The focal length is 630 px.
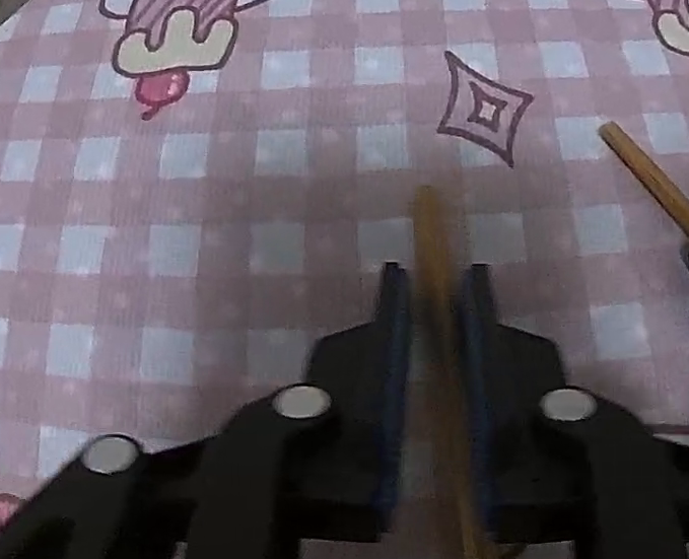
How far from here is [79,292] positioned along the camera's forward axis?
0.450 ft

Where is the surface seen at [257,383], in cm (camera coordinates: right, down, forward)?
(-1.8, 2.2, 12.8)

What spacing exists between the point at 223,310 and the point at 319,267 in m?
0.023

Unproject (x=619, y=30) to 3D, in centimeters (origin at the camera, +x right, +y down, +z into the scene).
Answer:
(7.5, -6.6, 15.0)

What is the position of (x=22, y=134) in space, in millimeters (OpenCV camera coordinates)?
(-89, -34, 152)

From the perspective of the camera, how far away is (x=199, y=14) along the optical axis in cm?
16.1

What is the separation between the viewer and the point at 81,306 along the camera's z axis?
0.136 m

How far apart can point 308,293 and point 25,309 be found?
2.70 inches

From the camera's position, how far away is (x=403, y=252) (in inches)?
5.33

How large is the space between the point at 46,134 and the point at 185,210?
0.049 m

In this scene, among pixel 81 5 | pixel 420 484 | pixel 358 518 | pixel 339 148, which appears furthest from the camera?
pixel 81 5

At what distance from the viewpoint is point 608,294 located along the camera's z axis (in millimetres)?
128

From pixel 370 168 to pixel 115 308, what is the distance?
0.067 m

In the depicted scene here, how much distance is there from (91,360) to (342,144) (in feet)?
0.252

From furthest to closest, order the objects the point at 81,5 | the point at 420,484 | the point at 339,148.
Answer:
the point at 81,5 → the point at 339,148 → the point at 420,484

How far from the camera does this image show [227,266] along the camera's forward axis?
0.450 ft

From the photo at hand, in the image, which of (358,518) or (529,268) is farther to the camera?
(529,268)

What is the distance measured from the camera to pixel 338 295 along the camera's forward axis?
0.437 feet

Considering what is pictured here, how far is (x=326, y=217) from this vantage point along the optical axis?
0.139m

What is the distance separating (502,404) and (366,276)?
55mm

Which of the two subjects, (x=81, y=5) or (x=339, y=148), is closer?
(x=339, y=148)

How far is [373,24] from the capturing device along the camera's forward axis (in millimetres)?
155
